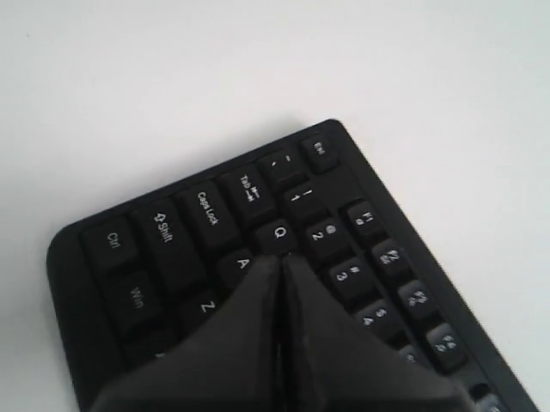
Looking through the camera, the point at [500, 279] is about 20 centimetres away.
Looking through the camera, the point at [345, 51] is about 25 centimetres away.
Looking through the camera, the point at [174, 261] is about 16 centimetres away.
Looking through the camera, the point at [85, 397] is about 15 centimetres away.
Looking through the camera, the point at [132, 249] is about 16 centimetres away.
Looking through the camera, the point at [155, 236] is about 17 centimetres away.
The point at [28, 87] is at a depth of 21 centimetres.
